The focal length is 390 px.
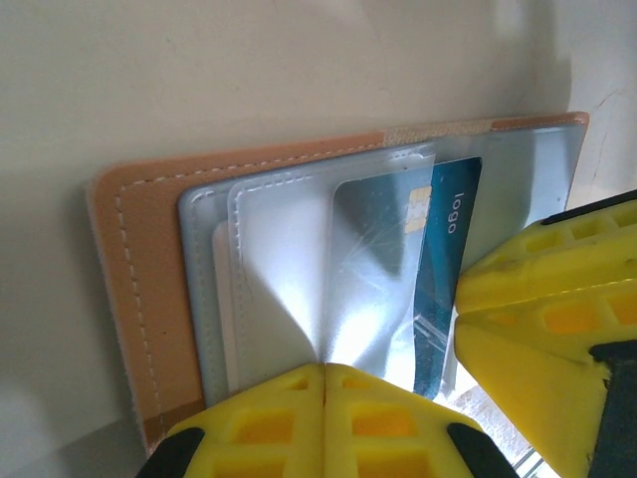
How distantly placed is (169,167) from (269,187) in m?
0.017

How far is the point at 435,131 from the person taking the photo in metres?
0.097

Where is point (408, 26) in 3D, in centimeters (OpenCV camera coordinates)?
(2.0, -4.7, 8.6)

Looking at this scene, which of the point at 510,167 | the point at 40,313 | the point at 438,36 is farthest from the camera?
the point at 510,167

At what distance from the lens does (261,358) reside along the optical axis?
0.081 m

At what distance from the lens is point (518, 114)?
123mm

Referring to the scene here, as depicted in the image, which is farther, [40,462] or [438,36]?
[438,36]

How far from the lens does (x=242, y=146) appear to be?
0.236ft

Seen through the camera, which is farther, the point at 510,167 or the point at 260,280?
the point at 510,167

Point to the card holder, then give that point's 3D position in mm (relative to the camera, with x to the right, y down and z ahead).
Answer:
(139, 298), at (-30, 10, 65)

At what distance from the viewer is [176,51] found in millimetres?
61

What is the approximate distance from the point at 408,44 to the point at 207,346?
0.077 metres

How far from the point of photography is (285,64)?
72 mm

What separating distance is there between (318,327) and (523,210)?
0.088m

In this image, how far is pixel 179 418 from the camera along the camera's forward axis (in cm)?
7.7

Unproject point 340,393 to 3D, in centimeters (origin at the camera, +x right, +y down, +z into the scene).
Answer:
(0.4, 3.0, 7.4)

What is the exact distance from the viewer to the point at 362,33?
0.260ft

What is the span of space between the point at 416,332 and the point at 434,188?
4.3 cm
